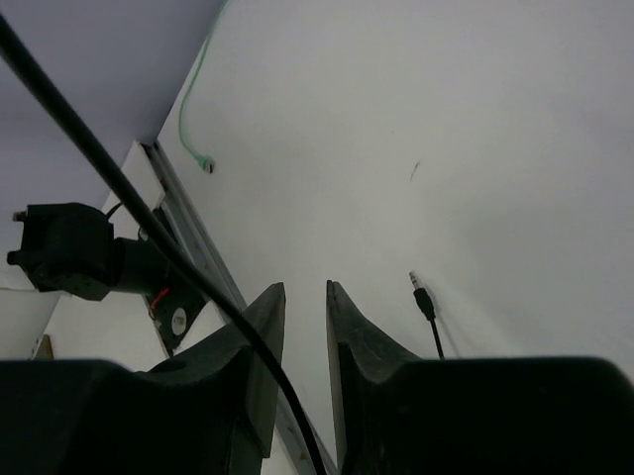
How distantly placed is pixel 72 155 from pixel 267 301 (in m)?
0.65

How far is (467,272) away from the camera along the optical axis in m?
0.23

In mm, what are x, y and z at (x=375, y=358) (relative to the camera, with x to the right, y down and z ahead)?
(11, 23, 77)

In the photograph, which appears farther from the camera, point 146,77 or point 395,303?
point 146,77

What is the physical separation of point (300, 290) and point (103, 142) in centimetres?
49.9

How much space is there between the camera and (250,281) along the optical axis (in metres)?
0.37

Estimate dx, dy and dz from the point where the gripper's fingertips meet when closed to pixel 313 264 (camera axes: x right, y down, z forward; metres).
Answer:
(0.001, 0.000, 0.167)

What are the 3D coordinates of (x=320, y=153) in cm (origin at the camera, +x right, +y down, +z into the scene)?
(0.1, -7.4, 33.6)

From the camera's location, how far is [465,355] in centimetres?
22.0

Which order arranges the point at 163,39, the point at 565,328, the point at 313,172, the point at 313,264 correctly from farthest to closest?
1. the point at 163,39
2. the point at 313,172
3. the point at 313,264
4. the point at 565,328

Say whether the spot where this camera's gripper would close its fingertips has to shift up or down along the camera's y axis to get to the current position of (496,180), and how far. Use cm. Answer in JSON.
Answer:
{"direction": "up", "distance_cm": 5.4}

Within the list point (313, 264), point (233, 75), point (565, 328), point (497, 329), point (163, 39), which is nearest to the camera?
point (565, 328)

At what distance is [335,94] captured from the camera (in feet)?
1.11

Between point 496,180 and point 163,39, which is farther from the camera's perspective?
point 163,39

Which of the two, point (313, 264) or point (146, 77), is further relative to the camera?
point (146, 77)

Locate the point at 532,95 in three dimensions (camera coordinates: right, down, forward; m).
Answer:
(0.122, -0.083, 0.222)

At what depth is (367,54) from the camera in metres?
0.32

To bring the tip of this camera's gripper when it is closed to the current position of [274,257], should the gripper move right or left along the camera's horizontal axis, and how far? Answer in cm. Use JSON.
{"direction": "left", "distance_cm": 3.4}

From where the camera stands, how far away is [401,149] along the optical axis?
0.28m

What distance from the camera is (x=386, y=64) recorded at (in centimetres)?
30.4

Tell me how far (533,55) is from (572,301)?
14.2 cm

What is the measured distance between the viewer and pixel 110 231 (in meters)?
0.41

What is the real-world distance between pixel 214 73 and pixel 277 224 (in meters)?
0.27

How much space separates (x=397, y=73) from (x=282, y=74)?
0.490 feet

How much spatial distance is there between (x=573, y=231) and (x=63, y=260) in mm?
402

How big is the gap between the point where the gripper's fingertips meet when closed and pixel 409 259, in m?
0.12

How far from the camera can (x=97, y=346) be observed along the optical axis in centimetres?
60.0
